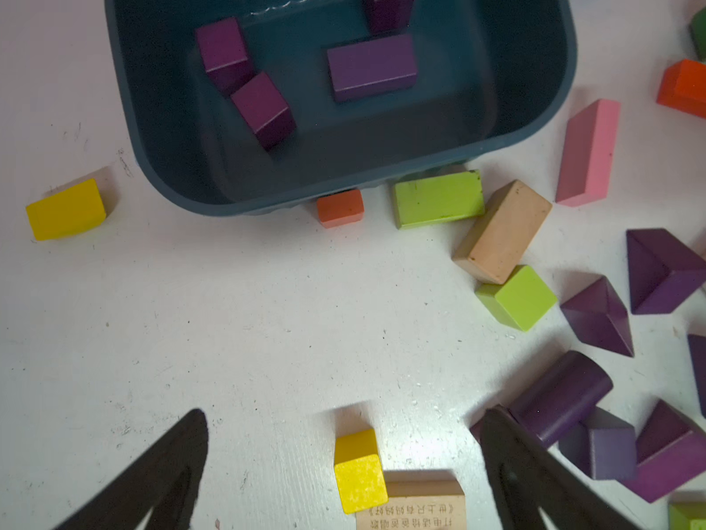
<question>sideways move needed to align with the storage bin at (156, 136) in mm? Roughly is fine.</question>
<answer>108 left</answer>
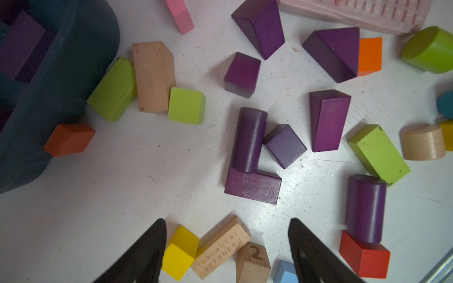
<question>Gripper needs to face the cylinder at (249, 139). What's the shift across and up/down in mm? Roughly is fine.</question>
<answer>22 right / 19 up</answer>
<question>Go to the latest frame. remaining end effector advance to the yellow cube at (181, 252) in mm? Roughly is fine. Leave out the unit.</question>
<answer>33</answer>
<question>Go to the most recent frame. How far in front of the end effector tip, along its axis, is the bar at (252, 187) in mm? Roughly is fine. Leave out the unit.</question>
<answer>68</answer>
